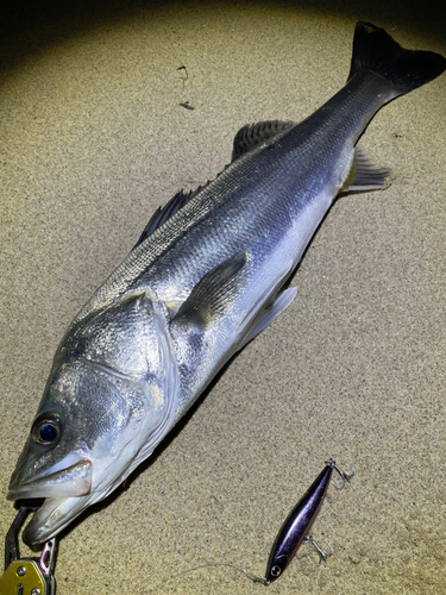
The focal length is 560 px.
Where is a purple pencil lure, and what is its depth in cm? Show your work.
Location: (301, 523)
Edge pixels: (264, 583), (335, 464)
Apparent span = sqrt((335 - 264)**2 + (583 - 464)**2) = 139 px
Actual span ~ 10.0 cm
Depth = focal length * actual span / apparent span = 560 * 10.0 / 139 = 40.3 cm
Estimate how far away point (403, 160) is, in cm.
52.5
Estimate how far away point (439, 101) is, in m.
0.551
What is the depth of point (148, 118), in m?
0.542
